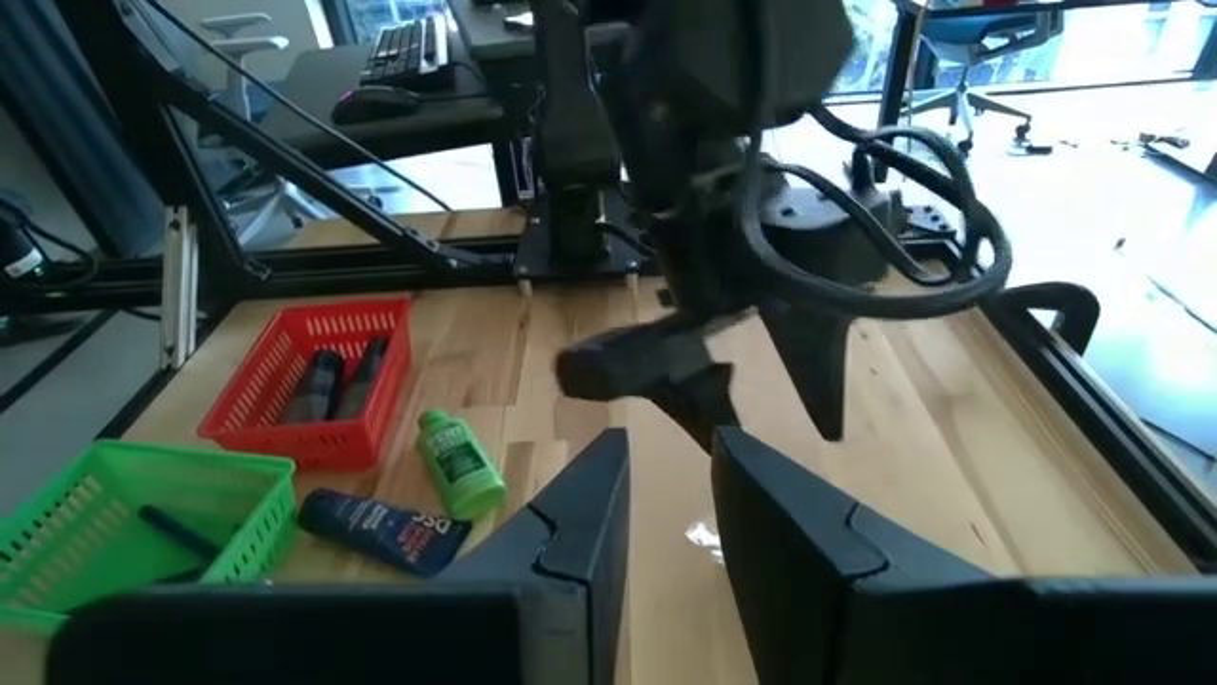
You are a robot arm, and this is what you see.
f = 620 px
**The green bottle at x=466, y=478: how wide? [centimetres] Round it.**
4 centimetres.

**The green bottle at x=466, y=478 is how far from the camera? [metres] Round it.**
0.40 metres.

